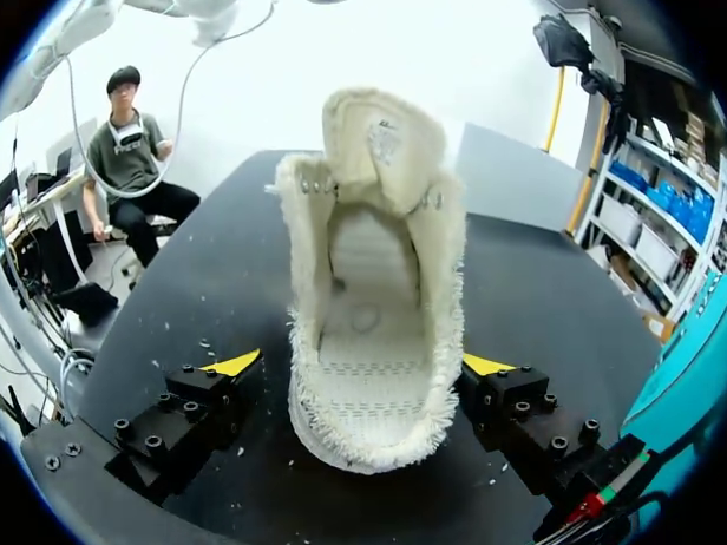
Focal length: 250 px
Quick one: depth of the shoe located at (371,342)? 14.2 cm
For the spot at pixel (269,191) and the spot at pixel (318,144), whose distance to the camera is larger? the spot at pixel (318,144)
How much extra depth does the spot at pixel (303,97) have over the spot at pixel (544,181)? 81.7 cm
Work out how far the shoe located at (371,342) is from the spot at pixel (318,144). 146.5 cm
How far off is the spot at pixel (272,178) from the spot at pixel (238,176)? 7.4 cm
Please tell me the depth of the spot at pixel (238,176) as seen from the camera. 39.7 cm
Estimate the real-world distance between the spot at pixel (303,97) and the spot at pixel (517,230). 136.5 cm
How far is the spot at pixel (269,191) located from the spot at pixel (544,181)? 45.3 cm
